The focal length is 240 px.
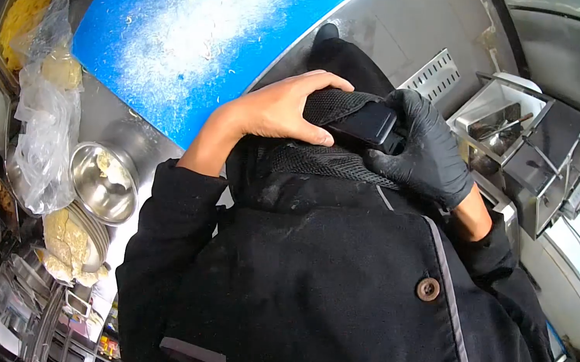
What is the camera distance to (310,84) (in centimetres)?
26.4

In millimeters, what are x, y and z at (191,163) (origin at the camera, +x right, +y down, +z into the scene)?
(-112, -21, 256)

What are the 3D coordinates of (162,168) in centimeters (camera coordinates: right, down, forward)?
(-16.0, -1.7, 26.8)

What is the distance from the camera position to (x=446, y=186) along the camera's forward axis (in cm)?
20.6

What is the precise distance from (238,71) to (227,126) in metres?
0.118

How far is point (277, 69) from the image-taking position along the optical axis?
3.488 feet

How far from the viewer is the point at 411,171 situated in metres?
0.223

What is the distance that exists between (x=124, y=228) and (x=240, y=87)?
0.335 meters

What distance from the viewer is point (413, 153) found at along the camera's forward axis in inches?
8.66

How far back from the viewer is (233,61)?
30.4cm

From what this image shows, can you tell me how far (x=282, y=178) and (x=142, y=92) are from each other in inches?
10.55

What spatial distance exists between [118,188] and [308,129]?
1.416 feet

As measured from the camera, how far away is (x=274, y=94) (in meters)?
0.252

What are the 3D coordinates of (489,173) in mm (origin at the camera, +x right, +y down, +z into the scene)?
(1041, -55, 927)

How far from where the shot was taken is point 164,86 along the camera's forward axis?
1.012 ft

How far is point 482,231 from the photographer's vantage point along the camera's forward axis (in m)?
0.209
